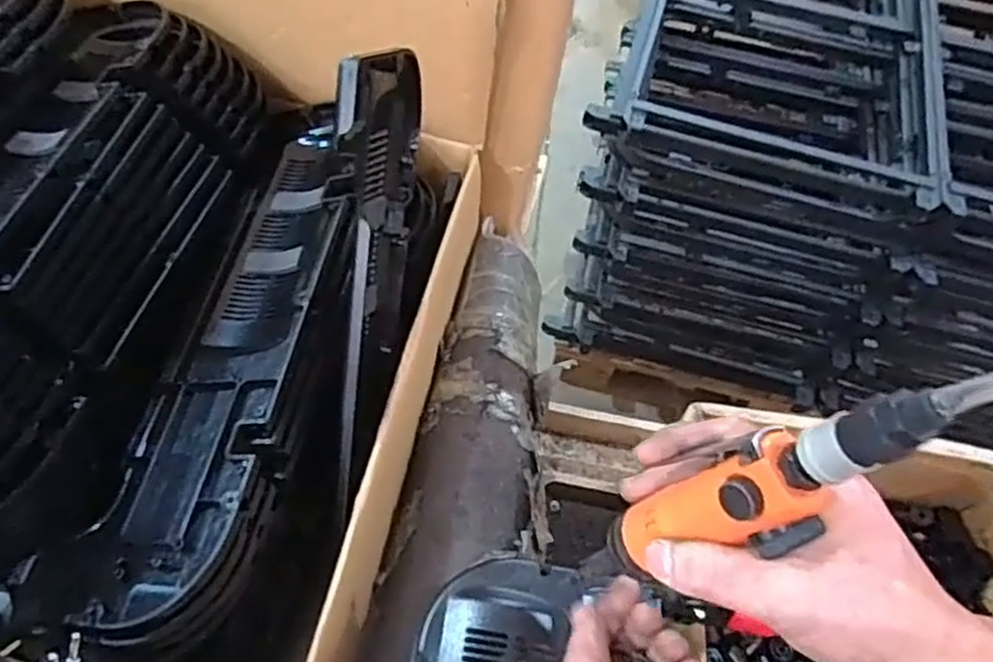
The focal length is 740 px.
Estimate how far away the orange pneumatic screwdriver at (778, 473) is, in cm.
33.9
